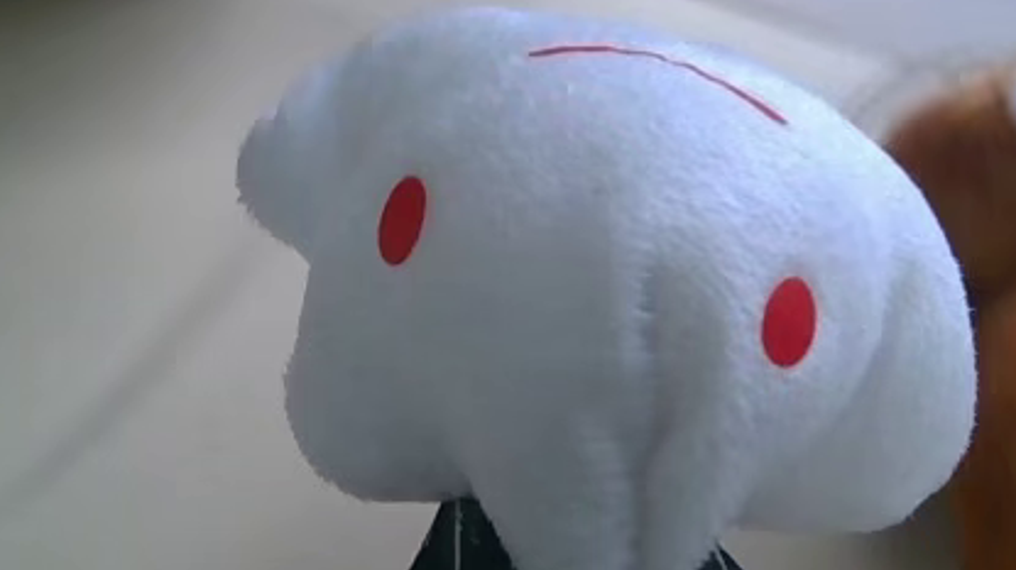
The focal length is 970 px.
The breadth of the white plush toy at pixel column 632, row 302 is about 55mm.
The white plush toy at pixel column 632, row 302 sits 66mm from the camera.
